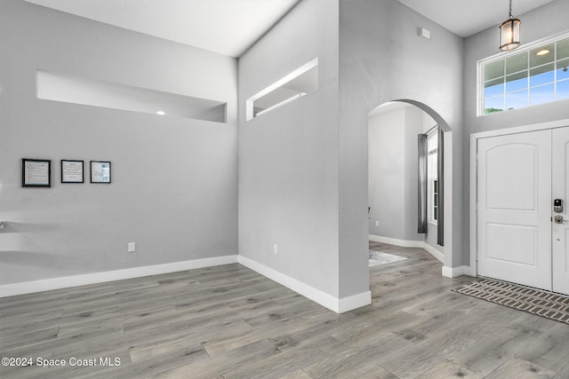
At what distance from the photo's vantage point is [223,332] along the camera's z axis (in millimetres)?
2615

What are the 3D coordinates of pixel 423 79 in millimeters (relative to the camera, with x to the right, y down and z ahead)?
(1831, -1451, 3865)

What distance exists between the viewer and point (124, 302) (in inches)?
131

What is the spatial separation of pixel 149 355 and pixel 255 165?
9.72 feet

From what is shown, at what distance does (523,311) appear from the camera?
3.01m

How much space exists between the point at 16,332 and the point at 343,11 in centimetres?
434

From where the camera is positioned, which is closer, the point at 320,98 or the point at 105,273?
the point at 320,98

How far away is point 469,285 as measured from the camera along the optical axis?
12.7ft

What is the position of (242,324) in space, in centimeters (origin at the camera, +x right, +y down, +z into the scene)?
(-40, 127, 277)

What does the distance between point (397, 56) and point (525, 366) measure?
10.7ft

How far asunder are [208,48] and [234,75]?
0.60 m

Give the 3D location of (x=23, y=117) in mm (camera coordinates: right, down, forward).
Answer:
(-3188, -880, 3588)

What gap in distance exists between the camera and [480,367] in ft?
6.81

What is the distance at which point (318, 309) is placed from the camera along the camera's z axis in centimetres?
310

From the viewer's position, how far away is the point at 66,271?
382 centimetres

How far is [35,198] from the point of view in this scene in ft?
12.0

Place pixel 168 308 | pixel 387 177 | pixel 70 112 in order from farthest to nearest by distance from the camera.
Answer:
pixel 387 177 → pixel 70 112 → pixel 168 308

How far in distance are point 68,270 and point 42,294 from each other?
0.37 metres

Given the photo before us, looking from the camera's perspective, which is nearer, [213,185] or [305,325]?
[305,325]

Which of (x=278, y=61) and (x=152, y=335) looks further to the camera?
(x=278, y=61)

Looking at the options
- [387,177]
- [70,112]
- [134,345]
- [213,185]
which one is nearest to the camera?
[134,345]

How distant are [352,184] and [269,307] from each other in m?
1.60

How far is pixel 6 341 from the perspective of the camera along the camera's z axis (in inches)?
96.7
